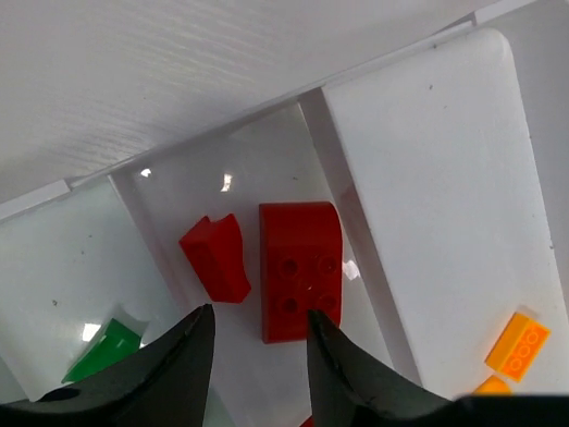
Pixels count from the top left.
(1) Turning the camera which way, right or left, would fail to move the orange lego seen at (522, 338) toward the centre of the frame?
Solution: left
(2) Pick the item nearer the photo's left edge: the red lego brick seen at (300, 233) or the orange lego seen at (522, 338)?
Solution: the red lego brick
